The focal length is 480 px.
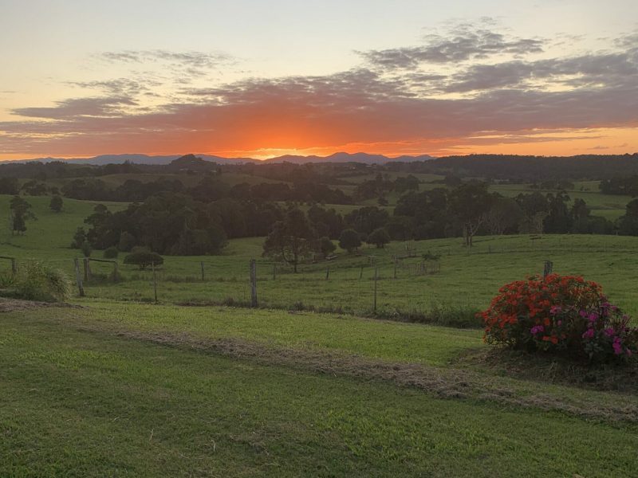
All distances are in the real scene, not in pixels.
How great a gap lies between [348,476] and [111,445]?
113 inches

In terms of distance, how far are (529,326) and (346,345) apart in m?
4.03

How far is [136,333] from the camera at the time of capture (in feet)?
37.5

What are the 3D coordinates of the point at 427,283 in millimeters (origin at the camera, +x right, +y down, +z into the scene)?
(7525, 3060, 33438)

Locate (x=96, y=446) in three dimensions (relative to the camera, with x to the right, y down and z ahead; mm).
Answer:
(-2660, 2488, 5793)

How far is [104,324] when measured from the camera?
12.4 m

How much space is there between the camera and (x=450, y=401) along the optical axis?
7.53m

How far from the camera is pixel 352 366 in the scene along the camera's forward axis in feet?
29.2

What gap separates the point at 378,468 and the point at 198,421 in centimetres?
252

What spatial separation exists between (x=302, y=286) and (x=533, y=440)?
86.8ft

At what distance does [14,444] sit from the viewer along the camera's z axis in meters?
5.82

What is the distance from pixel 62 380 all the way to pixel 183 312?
839cm

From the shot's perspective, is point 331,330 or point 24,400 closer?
point 24,400

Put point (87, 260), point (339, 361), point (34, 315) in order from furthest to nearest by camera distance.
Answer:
point (87, 260)
point (34, 315)
point (339, 361)

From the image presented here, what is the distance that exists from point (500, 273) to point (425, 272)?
20.5 ft

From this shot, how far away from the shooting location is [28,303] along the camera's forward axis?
15047mm

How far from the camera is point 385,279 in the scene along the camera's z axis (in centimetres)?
3719

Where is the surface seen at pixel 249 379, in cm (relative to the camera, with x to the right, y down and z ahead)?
(-120, 242, 831)

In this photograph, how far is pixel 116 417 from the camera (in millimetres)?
6684

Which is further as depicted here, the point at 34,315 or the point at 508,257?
the point at 508,257

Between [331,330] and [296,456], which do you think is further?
[331,330]

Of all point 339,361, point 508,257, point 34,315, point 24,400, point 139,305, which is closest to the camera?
point 24,400

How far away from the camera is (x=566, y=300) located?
1006 centimetres
